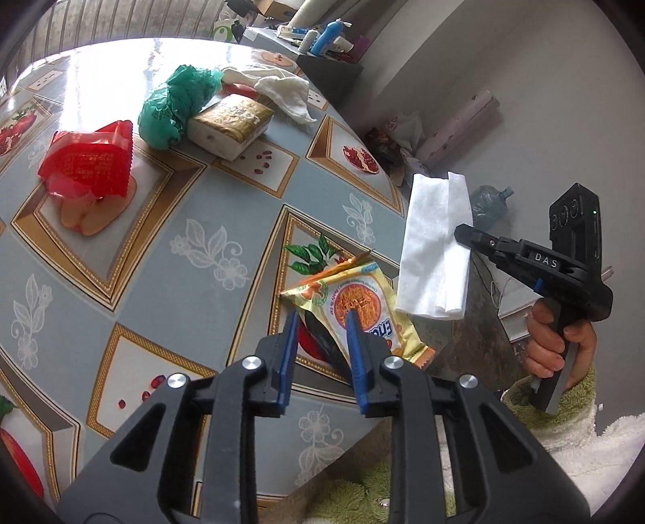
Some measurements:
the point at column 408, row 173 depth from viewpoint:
53.0 in
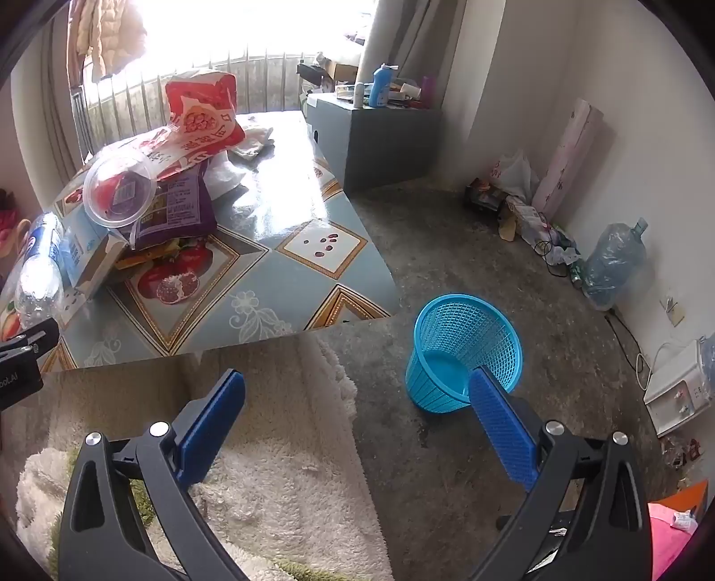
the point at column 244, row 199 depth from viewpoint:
11.6 in
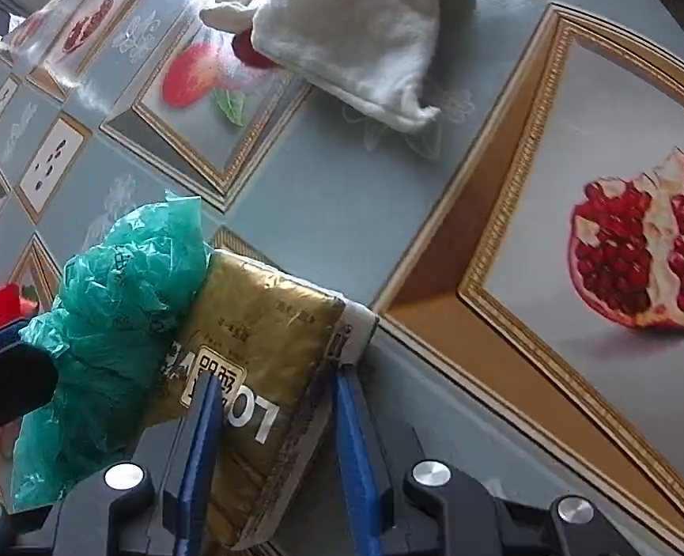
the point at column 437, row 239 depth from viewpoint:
5.7 in
